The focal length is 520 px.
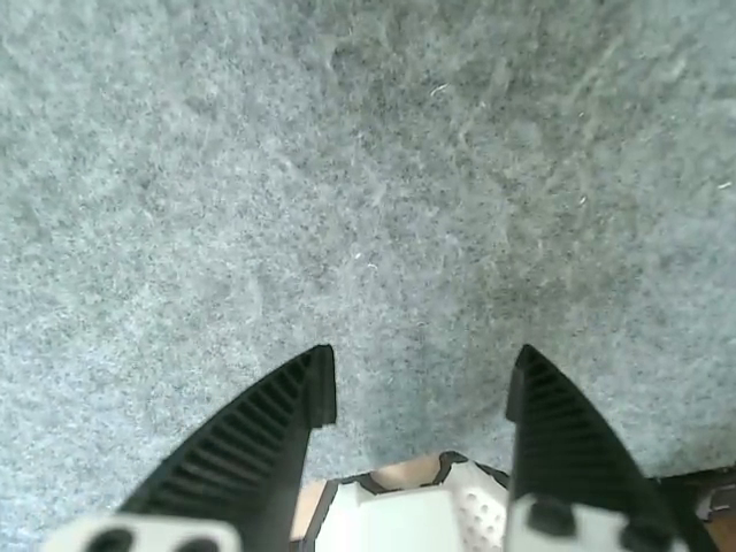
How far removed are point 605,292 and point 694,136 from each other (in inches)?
2.45

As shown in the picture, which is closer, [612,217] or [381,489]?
[612,217]

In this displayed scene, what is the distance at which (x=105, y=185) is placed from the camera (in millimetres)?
171

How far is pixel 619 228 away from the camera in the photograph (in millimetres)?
186

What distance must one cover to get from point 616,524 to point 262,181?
13.8 centimetres

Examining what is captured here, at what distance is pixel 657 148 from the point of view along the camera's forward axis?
172mm

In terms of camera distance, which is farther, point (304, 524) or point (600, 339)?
point (304, 524)

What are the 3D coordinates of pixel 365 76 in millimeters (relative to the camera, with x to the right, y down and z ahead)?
(0, -60, 156)

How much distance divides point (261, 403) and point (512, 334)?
0.129 metres

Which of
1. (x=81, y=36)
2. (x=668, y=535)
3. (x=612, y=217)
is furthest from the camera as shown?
(x=612, y=217)

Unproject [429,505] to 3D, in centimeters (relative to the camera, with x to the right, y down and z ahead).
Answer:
(2.8, 10.1, 23.1)

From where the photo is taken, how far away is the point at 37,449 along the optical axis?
23.1 cm

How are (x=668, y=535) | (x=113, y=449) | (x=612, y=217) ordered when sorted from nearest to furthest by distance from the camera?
(x=668, y=535)
(x=612, y=217)
(x=113, y=449)

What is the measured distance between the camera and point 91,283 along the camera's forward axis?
189 millimetres

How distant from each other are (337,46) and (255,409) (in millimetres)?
106

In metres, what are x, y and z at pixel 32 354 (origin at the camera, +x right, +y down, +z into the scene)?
(-0.131, 0.030, 0.204)

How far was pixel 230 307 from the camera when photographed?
0.196 m

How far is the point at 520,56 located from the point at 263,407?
0.124 metres

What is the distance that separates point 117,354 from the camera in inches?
8.09

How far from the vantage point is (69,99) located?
0.156m

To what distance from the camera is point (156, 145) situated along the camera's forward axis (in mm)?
164

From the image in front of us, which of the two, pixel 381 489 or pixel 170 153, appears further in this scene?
pixel 381 489

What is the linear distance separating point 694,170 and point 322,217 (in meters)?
0.127
